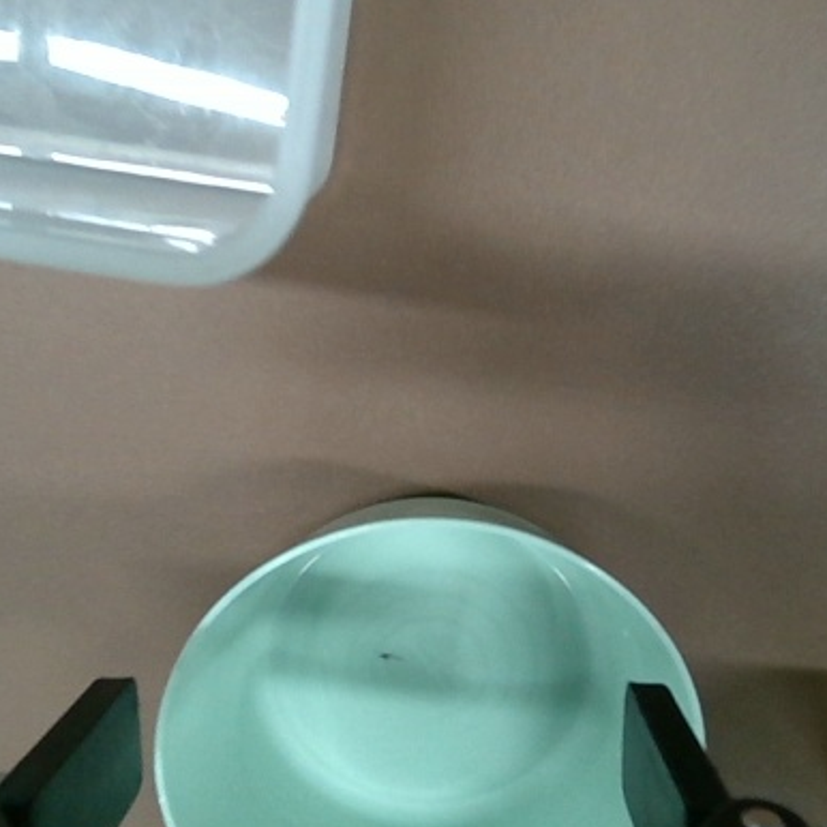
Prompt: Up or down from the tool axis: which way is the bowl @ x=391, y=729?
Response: Down.

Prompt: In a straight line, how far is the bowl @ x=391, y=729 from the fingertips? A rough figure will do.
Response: 6 cm.

